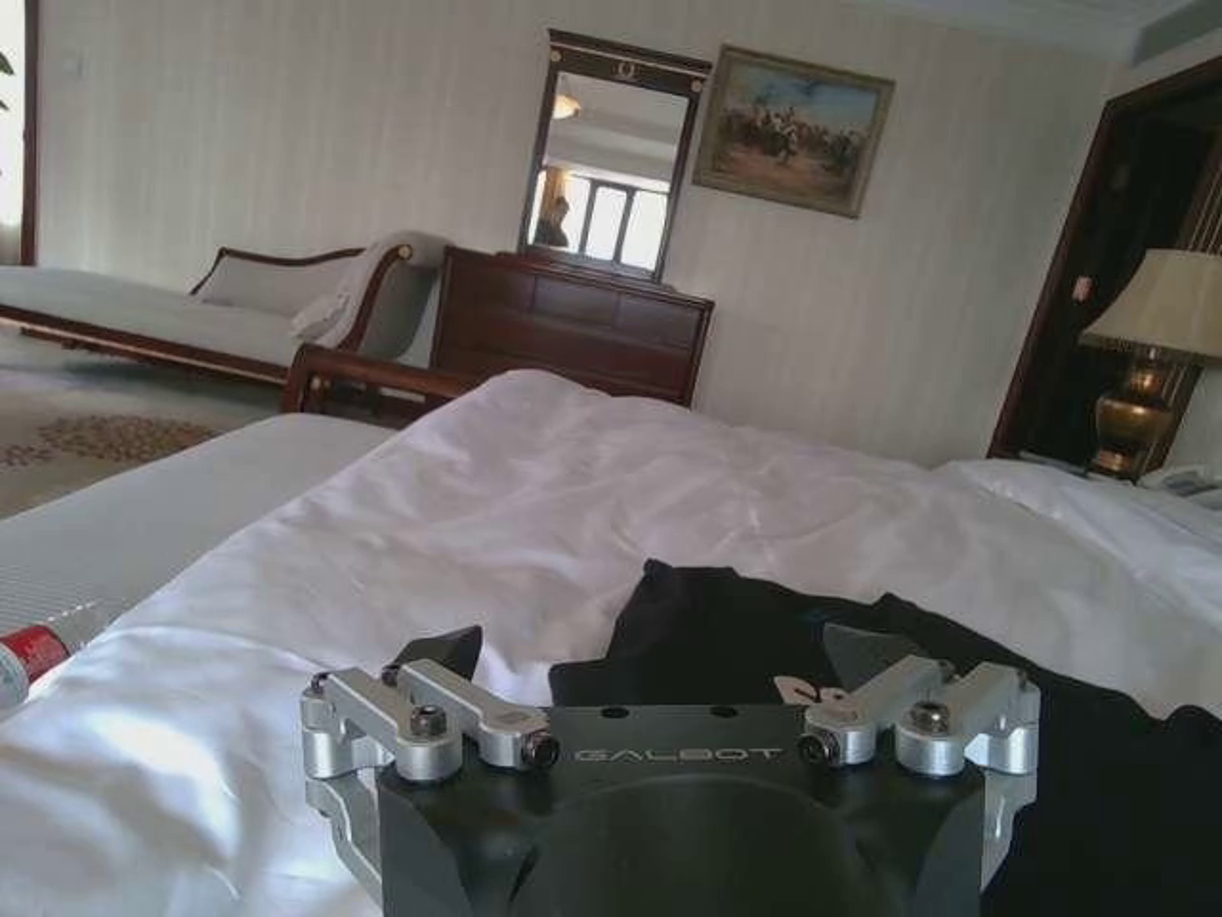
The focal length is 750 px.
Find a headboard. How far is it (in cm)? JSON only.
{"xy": [621, 335], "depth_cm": 319.9}
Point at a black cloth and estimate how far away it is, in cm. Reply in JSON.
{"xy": [1117, 835], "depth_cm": 46.9}
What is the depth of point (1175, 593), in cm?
107.0
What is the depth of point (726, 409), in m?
3.73
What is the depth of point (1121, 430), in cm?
238.4
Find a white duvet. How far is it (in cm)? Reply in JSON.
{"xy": [516, 514], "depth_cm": 78.5}
